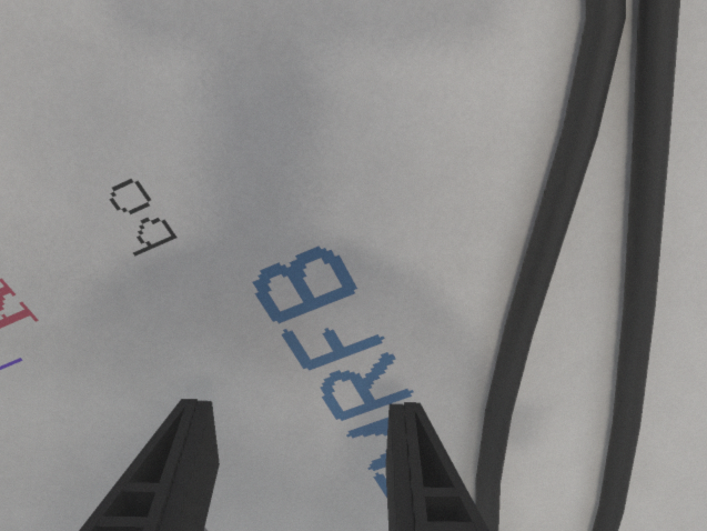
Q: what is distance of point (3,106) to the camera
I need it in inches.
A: 3.8 inches
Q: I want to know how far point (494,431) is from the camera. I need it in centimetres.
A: 12.5 centimetres
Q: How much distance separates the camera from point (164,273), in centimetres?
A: 11.1 centimetres
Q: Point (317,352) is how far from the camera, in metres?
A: 0.120 metres
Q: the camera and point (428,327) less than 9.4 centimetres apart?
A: no
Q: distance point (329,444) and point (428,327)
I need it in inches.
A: 1.3 inches
